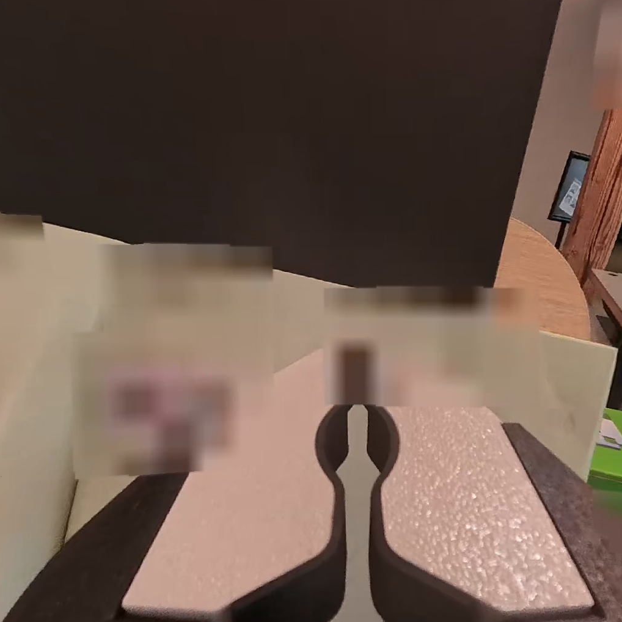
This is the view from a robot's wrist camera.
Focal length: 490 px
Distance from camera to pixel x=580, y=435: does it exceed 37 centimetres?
no
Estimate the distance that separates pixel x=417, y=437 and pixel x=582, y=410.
10.4 centimetres
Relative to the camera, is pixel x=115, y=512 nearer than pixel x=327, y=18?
yes
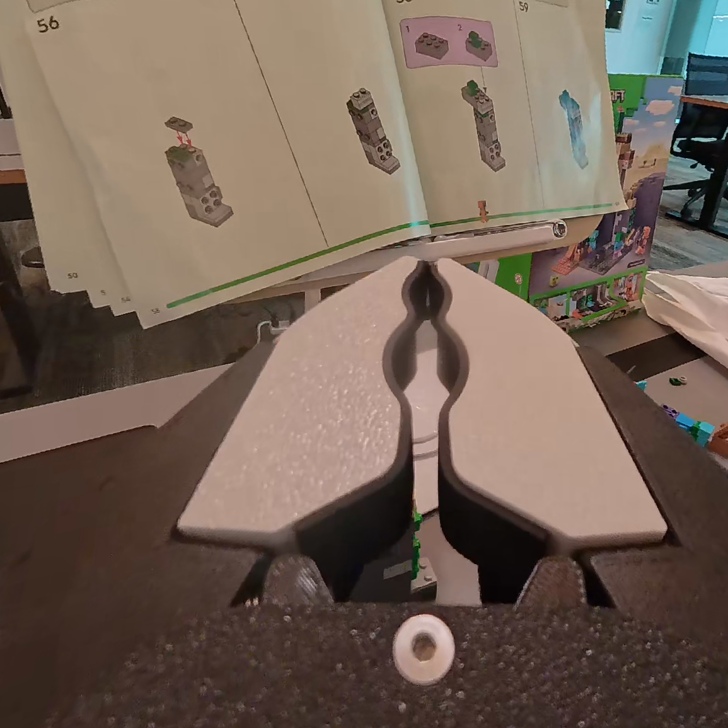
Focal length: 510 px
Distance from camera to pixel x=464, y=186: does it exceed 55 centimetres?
no
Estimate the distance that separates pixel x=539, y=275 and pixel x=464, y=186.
21.9 centimetres
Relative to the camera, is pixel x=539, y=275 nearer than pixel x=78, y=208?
no
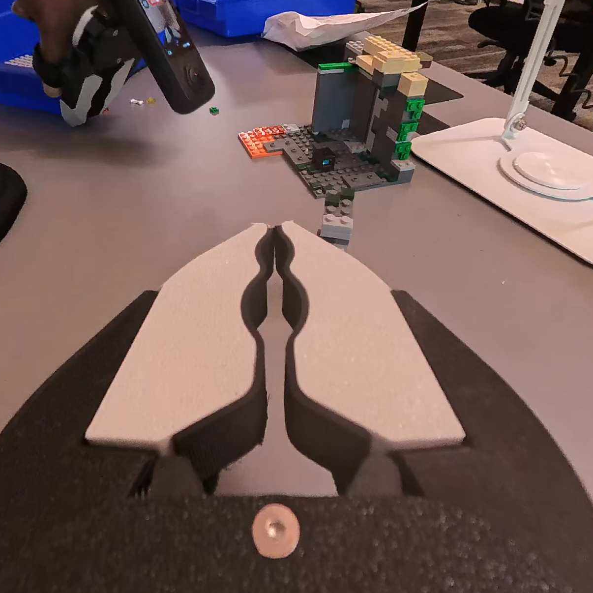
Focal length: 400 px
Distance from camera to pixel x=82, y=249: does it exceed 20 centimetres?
yes
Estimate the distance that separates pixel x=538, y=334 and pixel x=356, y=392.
22.8 centimetres
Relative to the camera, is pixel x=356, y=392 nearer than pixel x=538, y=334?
yes
